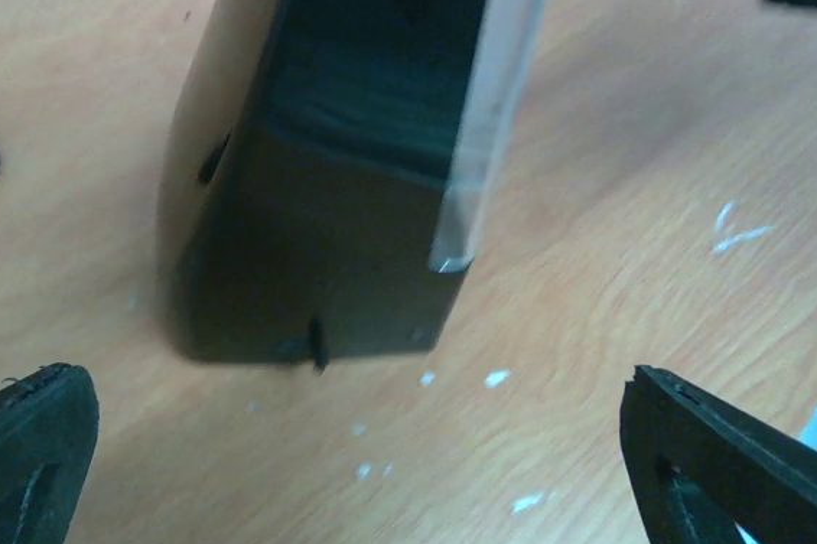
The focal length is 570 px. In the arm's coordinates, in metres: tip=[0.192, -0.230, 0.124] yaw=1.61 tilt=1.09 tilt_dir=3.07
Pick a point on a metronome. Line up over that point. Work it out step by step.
Metronome: at (345, 117)
Going straight down, the gripper lands at: (284, 500)
Error right in the image ≈ -0.004 m
Error up in the image ≈ 0.064 m
Image right, in the arm's axes = (cos(yaw), sin(yaw)) = (cos(1.61), sin(1.61)) = (-0.039, 0.999)
Image up, in the arm's axes = (-sin(yaw), cos(yaw)) = (-0.999, -0.039)
Move = error right · image right + error up · image up = -0.004 · (-0.039, 0.999) + 0.064 · (-0.999, -0.039) = (-0.064, -0.006) m
Target = tip + move = (0.192, -0.230) + (-0.064, -0.006) = (0.128, -0.236) m
Length of the move = √((-0.064)² + (-0.006)²) = 0.064 m
Lined up already (within 0.02 m)? 0.064 ≥ 0.02, so no
